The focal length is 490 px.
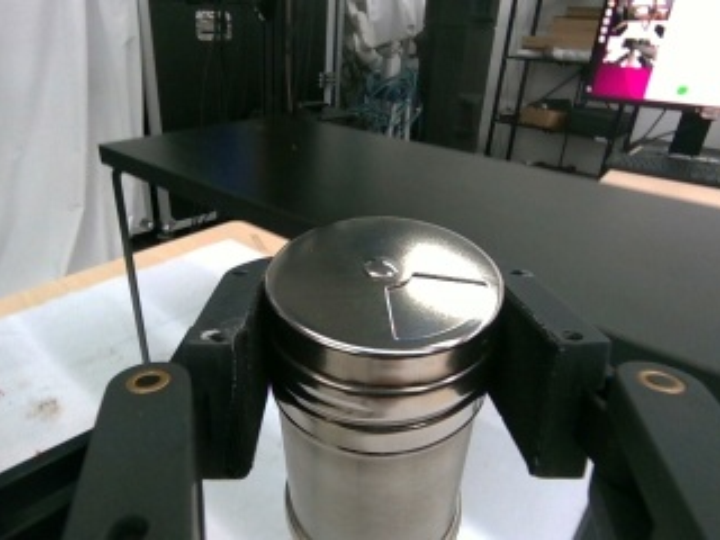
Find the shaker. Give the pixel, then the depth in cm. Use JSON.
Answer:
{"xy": [381, 372], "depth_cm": 7.2}

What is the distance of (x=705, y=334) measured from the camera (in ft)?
0.587

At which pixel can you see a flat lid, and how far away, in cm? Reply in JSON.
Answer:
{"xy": [383, 282], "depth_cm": 8.5}

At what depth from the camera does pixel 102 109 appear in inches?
64.45

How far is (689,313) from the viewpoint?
191 mm

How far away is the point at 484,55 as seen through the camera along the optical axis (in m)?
2.372

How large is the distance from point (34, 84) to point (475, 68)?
73.09 inches

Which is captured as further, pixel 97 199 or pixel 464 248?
pixel 97 199

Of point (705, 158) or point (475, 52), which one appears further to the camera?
point (475, 52)

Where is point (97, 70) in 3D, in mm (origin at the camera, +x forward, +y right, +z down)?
(1589, -888, -675)

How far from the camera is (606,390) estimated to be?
0.240 feet

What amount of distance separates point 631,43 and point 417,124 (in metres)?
1.200

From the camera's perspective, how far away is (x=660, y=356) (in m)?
0.167

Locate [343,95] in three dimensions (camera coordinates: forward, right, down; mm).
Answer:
(2620, -95, -936)

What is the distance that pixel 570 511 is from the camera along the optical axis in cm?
36.1

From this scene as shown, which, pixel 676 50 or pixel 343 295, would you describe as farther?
pixel 676 50

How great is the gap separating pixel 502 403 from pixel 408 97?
2.452m

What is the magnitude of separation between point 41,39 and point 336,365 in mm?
1857

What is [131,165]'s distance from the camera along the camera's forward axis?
34.0 centimetres
